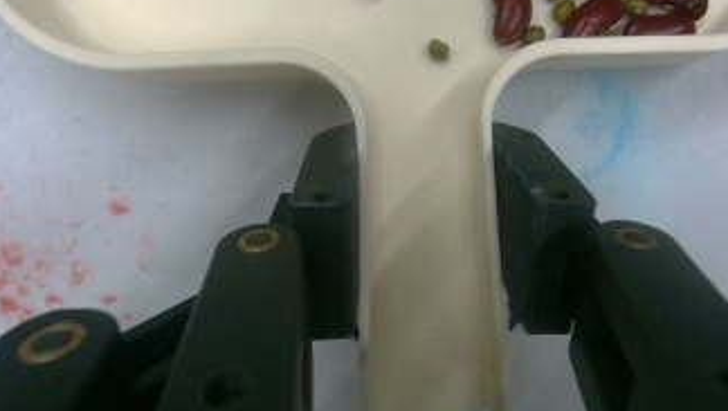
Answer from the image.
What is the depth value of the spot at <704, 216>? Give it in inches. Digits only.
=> 4.1
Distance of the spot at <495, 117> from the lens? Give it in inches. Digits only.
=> 4.0
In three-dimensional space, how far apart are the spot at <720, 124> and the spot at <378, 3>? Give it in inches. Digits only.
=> 3.2
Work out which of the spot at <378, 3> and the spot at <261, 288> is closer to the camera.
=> spot at <261, 288>
